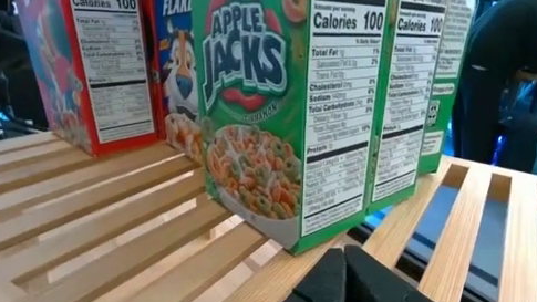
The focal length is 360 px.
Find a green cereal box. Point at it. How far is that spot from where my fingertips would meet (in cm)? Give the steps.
Where the fingertips would meet: pixel (345, 259), depth ≈ 10.9 cm
Green cereal box: pixel (287, 50), depth ≈ 12.7 cm
Forward = object depth - fingertip depth = 12.7 - 10.9 = 1.8 cm
Right of the fingertips ≈ -1.9 cm
Down from the fingertips ≈ -7.1 cm
Straight-line distance = √(forward² + right² + down²) = √(1.8² + (-1.9)² + (-7.1)²) = 7.6 cm
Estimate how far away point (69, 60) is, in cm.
20.3
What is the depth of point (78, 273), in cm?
13.1
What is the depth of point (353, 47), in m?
0.136
